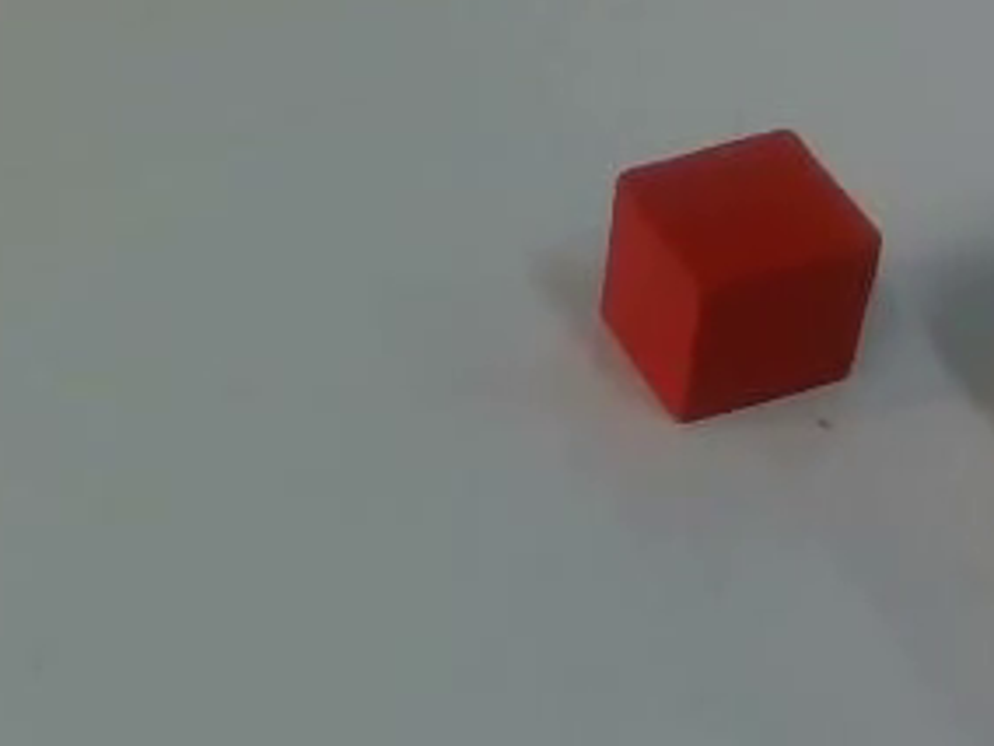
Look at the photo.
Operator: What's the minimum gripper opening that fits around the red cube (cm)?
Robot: 7.3 cm
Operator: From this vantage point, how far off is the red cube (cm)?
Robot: 52.6 cm
